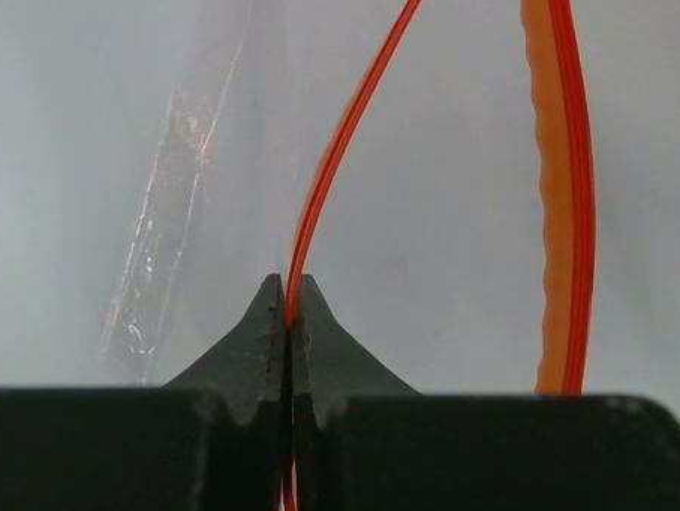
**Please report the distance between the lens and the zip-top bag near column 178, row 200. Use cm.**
~31.0 cm

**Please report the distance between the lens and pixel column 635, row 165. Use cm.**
~28.7 cm

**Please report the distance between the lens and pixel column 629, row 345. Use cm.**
~28.5 cm

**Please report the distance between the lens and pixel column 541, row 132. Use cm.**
~29.0 cm

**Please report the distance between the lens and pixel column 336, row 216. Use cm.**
~30.0 cm

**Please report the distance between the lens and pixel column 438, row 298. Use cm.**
~29.4 cm

